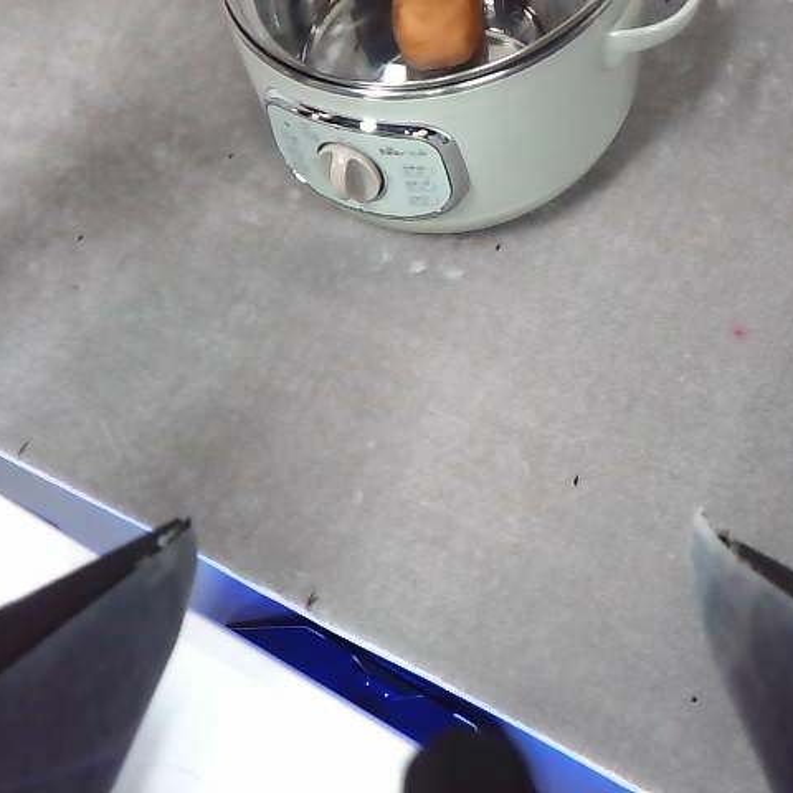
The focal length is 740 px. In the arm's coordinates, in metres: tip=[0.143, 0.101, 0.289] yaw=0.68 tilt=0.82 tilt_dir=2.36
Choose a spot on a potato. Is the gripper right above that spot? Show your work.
Potato: pixel (435, 32)
Where the gripper would land: (514, 672)
Gap right in the image ≈ -0.034 m
Gap up in the image ≈ 0.346 m
Image right, in the arm's axes = (cos(yaw), sin(yaw)) = (cos(0.68), sin(0.68)) = (0.778, 0.629)
Image up, in the arm's axes = (-sin(yaw), cos(yaw)) = (-0.629, 0.778)
Move = gap right · image right + gap up · image up = -0.034 · (0.778, 0.629) + 0.346 · (-0.629, 0.778) = (-0.244, 0.248) m
Target = tip + move = (0.143, 0.101) + (-0.244, 0.248) = (-0.101, 0.349) m
Distance to move = √((-0.244)² + 0.248²) = 0.348 m
Lined up (within 0.02 m)? 0.348 ≥ 0.02, so no
